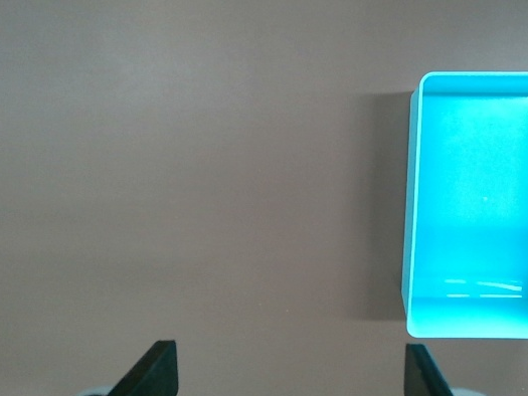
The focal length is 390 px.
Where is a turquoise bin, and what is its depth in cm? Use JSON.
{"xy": [517, 164], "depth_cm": 54.1}
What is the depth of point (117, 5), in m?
0.520
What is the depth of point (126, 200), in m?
0.571
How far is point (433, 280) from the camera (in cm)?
58.0
